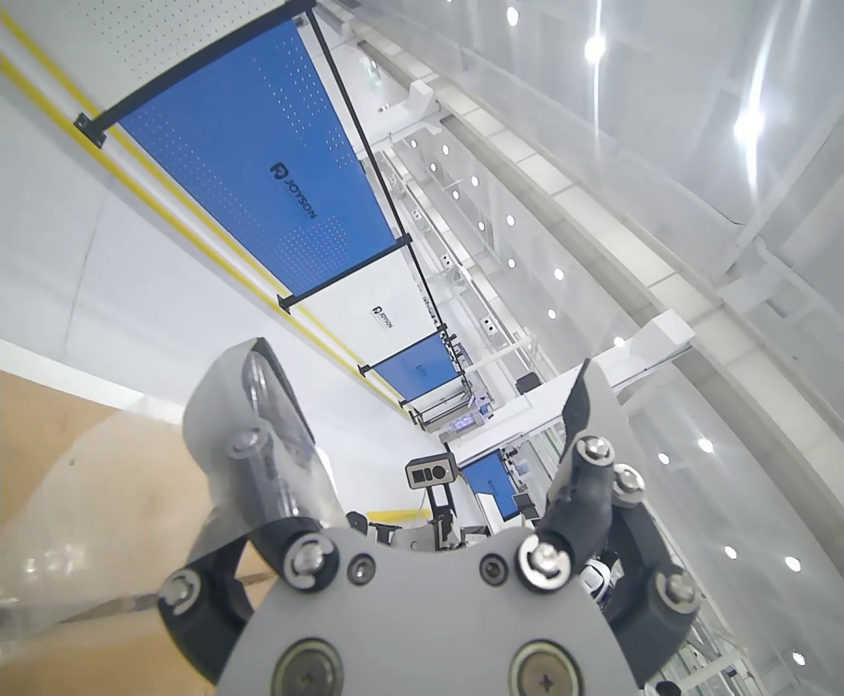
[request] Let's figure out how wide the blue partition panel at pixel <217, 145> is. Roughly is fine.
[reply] Probably around 94 centimetres.
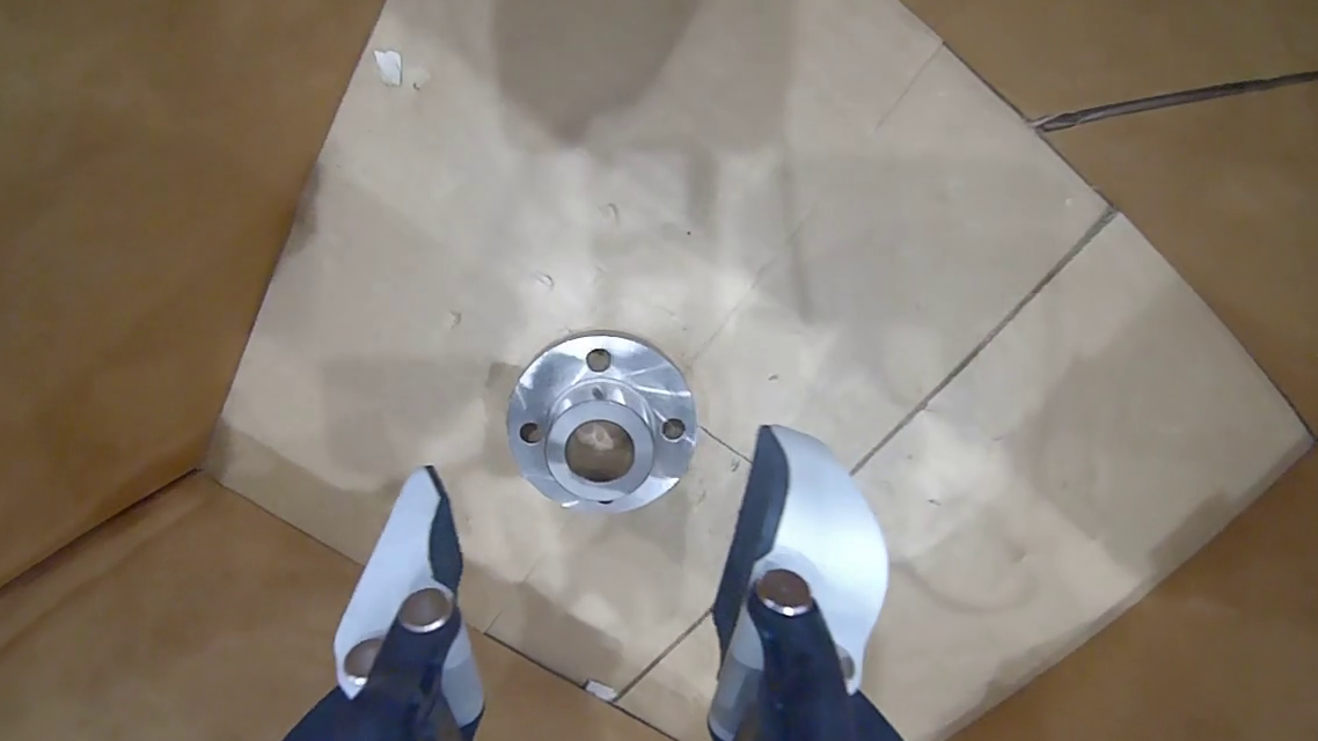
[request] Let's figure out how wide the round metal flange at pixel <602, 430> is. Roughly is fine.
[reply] Probably around 6 centimetres.
